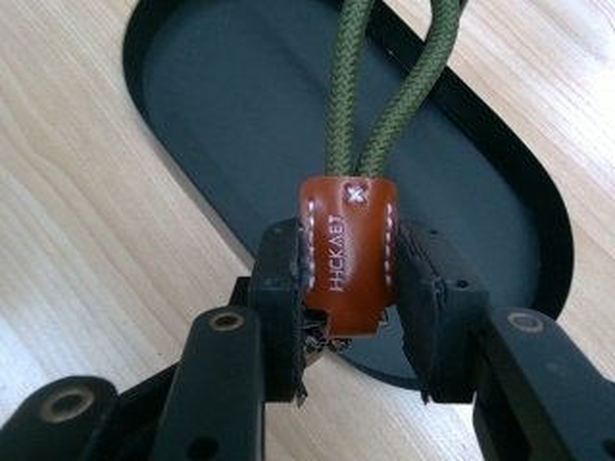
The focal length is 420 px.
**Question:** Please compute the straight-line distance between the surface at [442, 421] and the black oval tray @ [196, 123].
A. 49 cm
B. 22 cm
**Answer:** B

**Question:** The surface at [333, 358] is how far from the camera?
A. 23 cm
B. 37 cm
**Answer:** A

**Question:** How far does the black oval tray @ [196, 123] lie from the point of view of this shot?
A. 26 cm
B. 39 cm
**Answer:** A

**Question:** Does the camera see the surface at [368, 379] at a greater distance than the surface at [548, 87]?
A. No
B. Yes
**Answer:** A

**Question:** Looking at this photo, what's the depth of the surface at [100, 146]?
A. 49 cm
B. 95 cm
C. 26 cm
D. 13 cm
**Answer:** C

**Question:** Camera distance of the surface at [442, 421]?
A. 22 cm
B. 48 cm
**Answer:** A

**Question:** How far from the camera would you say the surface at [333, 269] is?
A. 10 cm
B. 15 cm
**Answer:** A

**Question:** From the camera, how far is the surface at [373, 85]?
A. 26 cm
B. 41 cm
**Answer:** A

